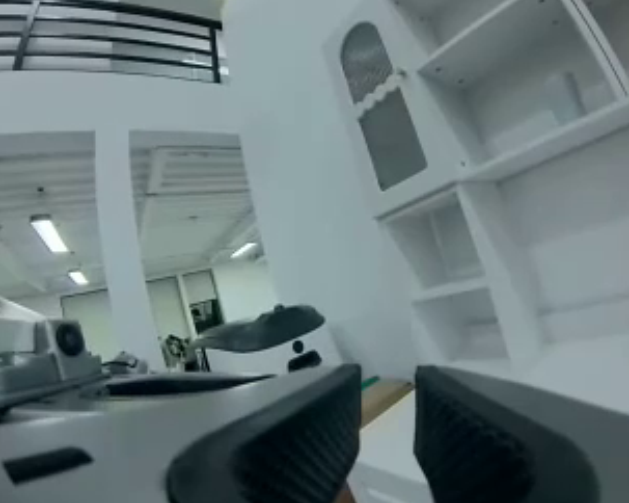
Seen from the camera, the point at (135, 44) lies further off than the point at (461, 88) by about 1.5 metres.
Seen from the camera, the point at (291, 213) lies further off than the point at (478, 279) by about 1.1 metres.
Seen from the camera, the point at (177, 32) lies further off than the point at (322, 323) by about 1.0 metres.
As the crow flies, the point at (358, 113) to the point at (135, 44) is 2.6 metres.
The photo places the point at (358, 113) at a depth of 0.9 metres.
